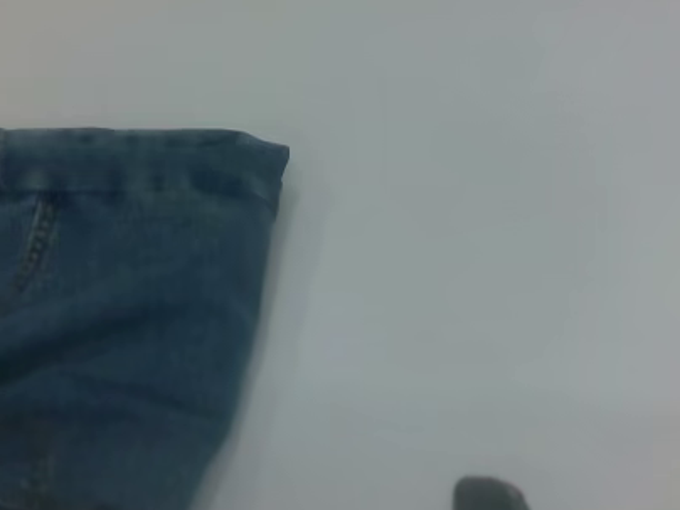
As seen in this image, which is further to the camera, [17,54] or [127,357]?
[17,54]

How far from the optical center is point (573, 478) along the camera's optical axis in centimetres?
46.8

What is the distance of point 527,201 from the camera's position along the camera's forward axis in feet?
1.901

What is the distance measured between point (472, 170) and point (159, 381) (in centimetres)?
22.5

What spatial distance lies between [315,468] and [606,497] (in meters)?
0.132

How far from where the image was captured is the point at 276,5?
70.6cm

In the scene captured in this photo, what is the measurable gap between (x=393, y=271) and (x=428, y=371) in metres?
0.065

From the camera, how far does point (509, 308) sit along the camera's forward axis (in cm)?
53.1

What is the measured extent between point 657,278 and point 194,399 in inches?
9.78

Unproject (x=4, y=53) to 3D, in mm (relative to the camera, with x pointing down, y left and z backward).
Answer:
(-134, 223, -683)

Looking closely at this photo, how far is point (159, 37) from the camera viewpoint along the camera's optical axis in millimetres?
689

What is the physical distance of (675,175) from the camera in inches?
23.14

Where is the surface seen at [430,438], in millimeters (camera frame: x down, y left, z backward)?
(87, -42, -483)

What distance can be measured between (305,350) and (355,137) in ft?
0.531

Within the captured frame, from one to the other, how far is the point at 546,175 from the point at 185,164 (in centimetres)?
20.5

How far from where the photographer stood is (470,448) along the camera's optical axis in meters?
0.478

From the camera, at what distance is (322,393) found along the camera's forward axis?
0.497 m

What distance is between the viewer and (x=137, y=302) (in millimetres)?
515

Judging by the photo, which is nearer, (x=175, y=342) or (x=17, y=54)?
(x=175, y=342)

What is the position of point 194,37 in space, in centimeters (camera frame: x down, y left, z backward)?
(-14.5, 9.7, -68.7)
